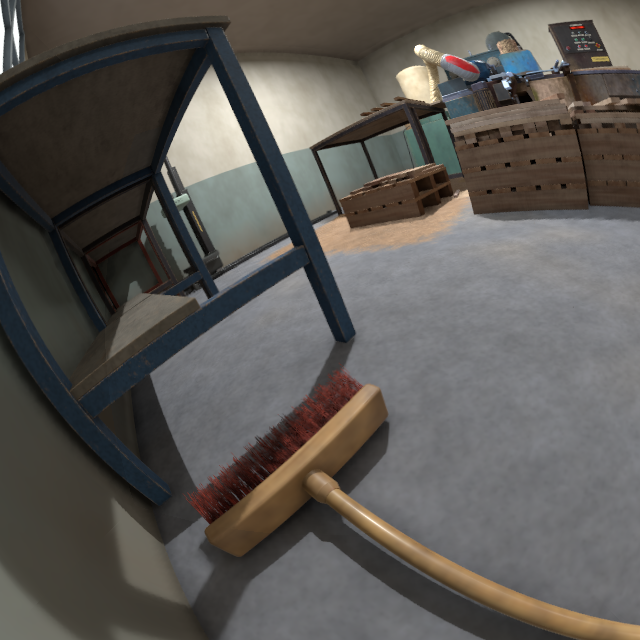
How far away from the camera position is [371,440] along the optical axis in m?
0.378

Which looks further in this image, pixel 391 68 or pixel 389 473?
pixel 391 68

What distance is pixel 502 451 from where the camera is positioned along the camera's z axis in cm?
26.5

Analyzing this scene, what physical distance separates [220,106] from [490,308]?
12.931 feet

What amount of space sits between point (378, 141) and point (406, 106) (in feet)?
11.960

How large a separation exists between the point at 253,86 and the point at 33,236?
395.7cm

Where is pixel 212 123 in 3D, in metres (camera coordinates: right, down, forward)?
(-1.377, -2.518, 2.692)

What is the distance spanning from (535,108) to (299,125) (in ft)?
12.366

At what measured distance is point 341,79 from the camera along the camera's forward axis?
3.923 metres

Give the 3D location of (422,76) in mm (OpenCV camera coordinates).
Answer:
(1395, -3314, 2496)

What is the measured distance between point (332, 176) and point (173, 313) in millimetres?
4336

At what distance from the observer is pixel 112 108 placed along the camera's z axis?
408 millimetres

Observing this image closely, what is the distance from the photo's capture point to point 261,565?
24.5 cm

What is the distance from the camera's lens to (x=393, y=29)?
112.56 inches

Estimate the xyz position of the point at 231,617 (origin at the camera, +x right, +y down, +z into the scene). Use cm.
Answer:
(-10.8, 36.3, 17.7)

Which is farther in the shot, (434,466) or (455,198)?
(455,198)

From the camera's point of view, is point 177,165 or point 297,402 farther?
point 177,165

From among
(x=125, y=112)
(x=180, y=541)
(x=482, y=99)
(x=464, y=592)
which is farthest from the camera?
(x=482, y=99)

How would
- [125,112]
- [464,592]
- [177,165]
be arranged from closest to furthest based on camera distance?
[464,592] < [125,112] < [177,165]

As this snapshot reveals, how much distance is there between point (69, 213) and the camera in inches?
29.29

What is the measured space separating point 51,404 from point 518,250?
46.94 inches

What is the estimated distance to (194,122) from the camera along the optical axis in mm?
2542

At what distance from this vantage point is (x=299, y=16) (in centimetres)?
211.4
